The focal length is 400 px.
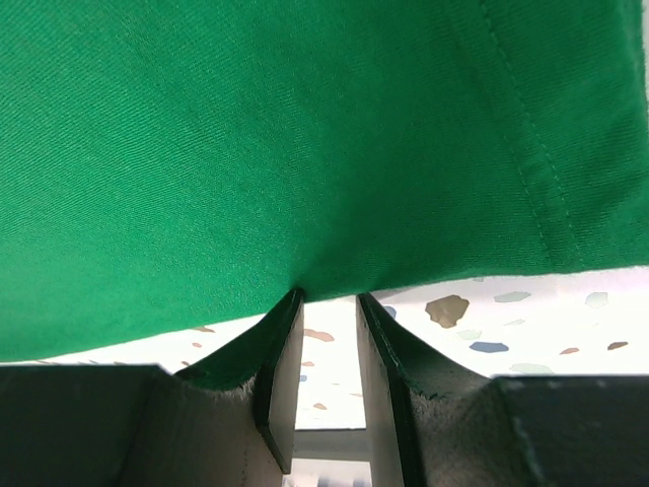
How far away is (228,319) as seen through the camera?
6.84 inches

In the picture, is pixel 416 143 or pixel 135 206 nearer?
pixel 416 143

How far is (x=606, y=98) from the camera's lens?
6.6 cm

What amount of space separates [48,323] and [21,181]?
0.122 metres

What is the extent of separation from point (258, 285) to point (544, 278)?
3.76 inches

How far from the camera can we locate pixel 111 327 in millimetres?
200

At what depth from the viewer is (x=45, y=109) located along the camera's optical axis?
0.089 m

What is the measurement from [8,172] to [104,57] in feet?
0.196

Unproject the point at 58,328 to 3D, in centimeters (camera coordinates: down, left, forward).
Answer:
(4.1, 14.4, 20.7)

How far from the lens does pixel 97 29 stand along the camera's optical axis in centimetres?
7.1

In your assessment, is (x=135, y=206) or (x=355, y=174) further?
(x=135, y=206)

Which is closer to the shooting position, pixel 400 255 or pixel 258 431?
pixel 258 431

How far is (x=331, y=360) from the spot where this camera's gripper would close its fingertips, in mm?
77

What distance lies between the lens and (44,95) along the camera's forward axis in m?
0.086

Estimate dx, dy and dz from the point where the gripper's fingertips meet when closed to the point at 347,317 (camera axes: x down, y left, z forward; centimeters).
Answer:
(1.0, -0.8, 1.7)

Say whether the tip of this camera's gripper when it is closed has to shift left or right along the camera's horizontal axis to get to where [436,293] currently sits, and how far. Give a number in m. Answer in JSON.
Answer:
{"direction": "right", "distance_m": 0.038}

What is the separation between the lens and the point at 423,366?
7.7 centimetres

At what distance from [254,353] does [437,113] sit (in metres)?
0.062

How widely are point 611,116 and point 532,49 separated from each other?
2.0 centimetres

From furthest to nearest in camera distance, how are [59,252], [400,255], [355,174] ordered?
1. [59,252]
2. [400,255]
3. [355,174]

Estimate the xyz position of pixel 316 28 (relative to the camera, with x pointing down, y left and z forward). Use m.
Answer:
(-0.037, 0.003, 0.066)

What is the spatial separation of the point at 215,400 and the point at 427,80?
0.062 meters

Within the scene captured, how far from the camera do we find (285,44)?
6.9 cm

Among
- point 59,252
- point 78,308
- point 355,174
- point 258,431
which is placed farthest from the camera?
point 78,308

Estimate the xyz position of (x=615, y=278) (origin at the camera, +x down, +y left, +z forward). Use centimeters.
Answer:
(0.9, -8.5, 11.8)

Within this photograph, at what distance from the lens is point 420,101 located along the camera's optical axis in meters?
0.075

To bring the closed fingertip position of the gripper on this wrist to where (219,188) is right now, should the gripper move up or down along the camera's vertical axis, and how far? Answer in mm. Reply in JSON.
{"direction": "up", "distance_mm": 34}
